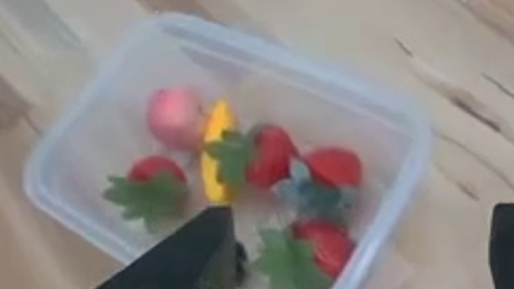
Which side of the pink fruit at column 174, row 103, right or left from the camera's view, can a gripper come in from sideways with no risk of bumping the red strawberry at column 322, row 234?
Left
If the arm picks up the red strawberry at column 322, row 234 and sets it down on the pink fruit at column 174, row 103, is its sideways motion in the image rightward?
No
